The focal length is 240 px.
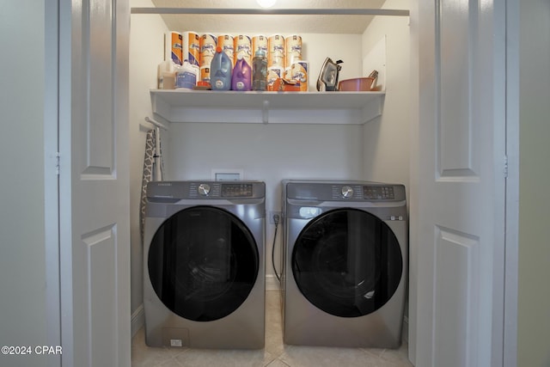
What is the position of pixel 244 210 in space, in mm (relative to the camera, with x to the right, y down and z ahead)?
(-158, 138, 1219)

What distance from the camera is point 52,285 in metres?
0.69

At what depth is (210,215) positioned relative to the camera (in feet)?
4.00

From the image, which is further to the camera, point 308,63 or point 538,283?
point 308,63

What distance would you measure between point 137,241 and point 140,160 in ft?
1.65

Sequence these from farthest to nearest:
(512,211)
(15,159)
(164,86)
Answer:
1. (164,86)
2. (15,159)
3. (512,211)

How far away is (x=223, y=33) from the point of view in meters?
1.99

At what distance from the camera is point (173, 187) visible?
123 cm

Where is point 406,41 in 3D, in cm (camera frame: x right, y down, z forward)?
(78, -83, 138)

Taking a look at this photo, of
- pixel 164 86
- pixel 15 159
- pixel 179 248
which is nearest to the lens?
pixel 15 159

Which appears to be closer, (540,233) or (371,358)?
(540,233)

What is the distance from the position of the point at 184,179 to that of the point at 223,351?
128 centimetres

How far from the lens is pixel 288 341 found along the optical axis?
1.28 meters

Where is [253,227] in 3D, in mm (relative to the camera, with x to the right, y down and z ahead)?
(-113, 227, 1220)

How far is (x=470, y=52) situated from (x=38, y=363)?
5.91 feet

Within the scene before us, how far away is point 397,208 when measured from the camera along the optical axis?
1239 millimetres

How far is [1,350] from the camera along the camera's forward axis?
0.84 meters

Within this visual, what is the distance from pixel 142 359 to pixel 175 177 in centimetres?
125

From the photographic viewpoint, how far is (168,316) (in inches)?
48.3

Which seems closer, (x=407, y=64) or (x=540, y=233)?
(x=540, y=233)

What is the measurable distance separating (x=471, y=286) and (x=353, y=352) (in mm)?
787

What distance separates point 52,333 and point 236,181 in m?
0.87

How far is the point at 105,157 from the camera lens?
86 centimetres
